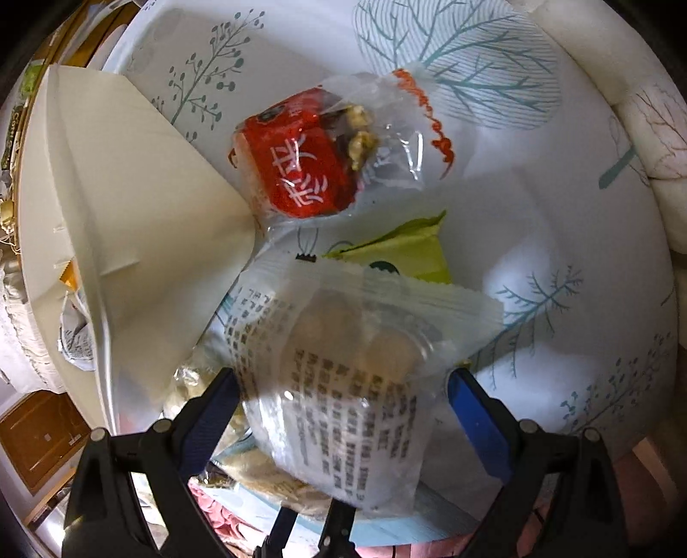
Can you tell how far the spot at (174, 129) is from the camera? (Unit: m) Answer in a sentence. The spot at (174, 129) appears at a camera distance of 0.103 m.
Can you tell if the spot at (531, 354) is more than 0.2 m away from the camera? No.
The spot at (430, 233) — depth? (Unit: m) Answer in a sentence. From the look of it, the spot at (430, 233) is 0.093 m from the camera.
